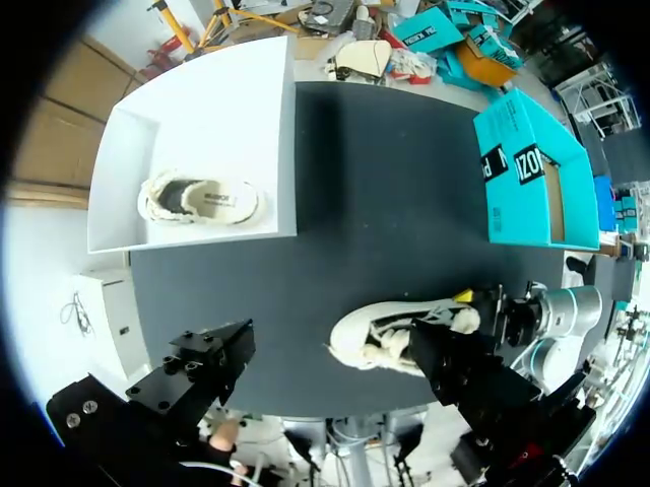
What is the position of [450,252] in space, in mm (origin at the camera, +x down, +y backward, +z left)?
(6, -349, -218)

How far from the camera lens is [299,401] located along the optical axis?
350mm

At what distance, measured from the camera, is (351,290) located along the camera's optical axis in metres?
0.344

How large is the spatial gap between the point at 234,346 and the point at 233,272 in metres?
0.284

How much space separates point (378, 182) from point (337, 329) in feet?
0.808

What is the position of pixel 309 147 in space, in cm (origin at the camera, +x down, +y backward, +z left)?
(-17.1, -33.2, 3.6)

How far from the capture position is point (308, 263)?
13.38 inches

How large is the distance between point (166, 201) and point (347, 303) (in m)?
0.354

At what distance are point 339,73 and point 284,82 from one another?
1198 millimetres

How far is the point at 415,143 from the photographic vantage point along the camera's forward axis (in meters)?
0.339

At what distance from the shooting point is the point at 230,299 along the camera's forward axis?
33.6 centimetres

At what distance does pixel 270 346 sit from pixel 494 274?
467 millimetres

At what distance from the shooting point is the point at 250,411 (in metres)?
0.347

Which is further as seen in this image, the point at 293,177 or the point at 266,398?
the point at 266,398

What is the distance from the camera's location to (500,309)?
0.957 ft

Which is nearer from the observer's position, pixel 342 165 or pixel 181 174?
pixel 181 174

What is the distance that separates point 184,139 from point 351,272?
1.378ft

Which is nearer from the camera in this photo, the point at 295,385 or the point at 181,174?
the point at 181,174

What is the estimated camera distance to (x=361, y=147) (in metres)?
0.336

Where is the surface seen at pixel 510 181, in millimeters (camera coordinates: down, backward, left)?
(-122, -270, -322)

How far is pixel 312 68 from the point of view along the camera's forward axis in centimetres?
106.4
